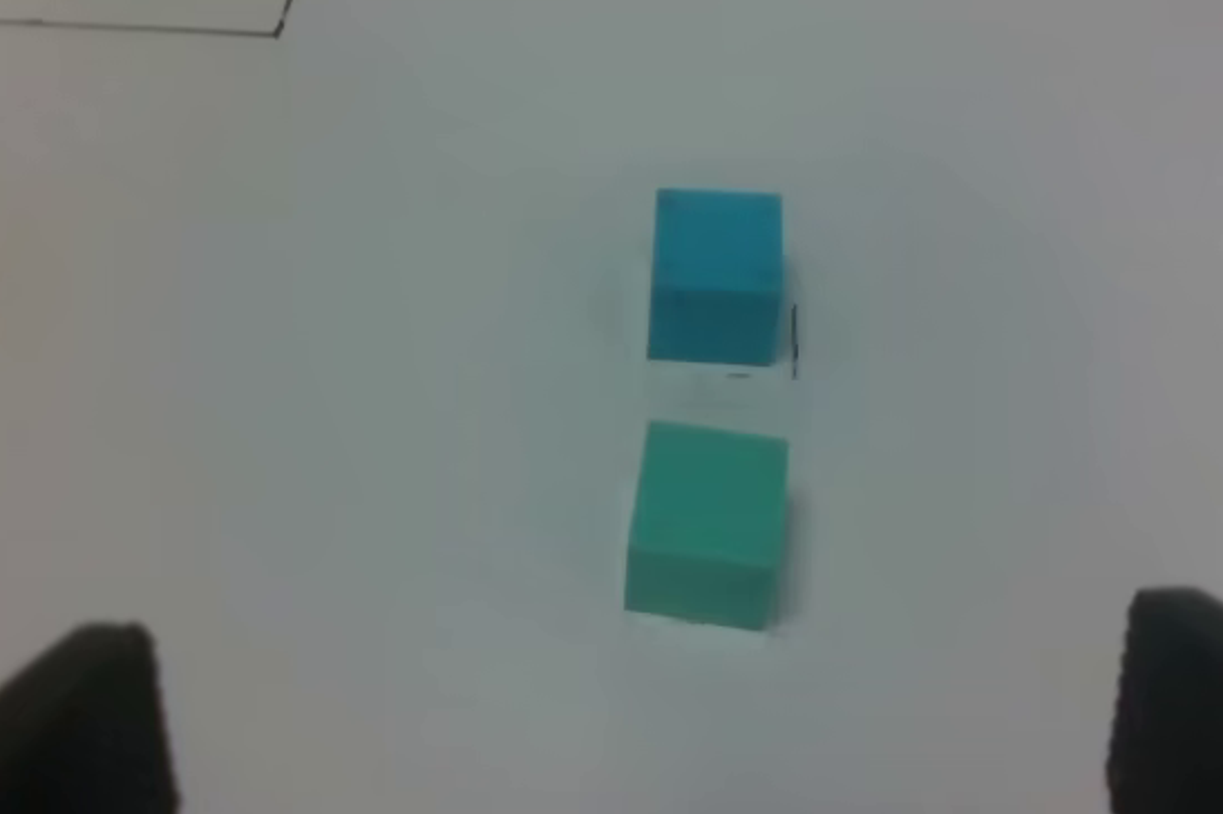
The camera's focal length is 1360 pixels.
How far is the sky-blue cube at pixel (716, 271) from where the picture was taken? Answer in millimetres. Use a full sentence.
The sky-blue cube at pixel (716, 271) has a depth from the camera of 418 mm.
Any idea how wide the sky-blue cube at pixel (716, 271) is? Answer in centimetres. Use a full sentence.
To fit around the sky-blue cube at pixel (716, 271), the fingers should spread 4.0 cm.
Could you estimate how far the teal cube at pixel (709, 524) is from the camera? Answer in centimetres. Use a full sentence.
The distance between the lens and the teal cube at pixel (709, 524) is 36.5 cm.
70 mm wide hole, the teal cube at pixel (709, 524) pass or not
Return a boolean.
True
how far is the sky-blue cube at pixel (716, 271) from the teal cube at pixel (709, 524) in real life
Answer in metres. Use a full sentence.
A string stretched from the teal cube at pixel (709, 524) to the sky-blue cube at pixel (716, 271) would measure 0.088 m.
